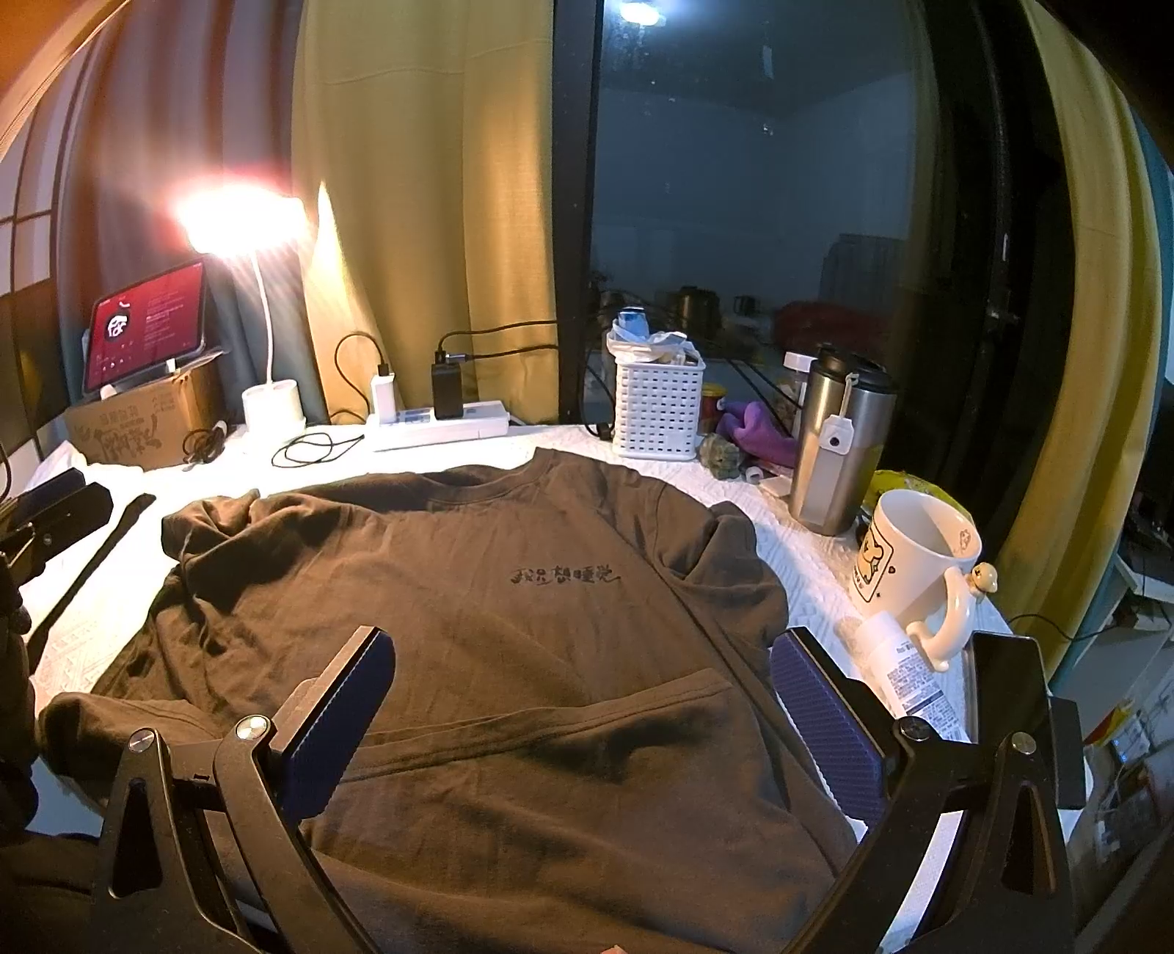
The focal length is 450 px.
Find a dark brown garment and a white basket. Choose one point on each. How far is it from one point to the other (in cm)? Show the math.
Dark brown garment: at (580, 763), depth ≈ 20.6 cm
White basket: at (658, 398), depth ≈ 49.4 cm
Difference in the image plane ≈ 26.4 cm
Depth difference = 49.4 - 20.6 = 28.8 cm
Total distance = √(difference in the image plane² + depth difference²) = √(26.4² + 28.8²) = 39.1 cm
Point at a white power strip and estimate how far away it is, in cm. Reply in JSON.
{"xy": [486, 419], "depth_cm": 57.0}
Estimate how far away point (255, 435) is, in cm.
53.4
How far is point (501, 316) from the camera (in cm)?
53.3
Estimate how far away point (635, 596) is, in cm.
31.6
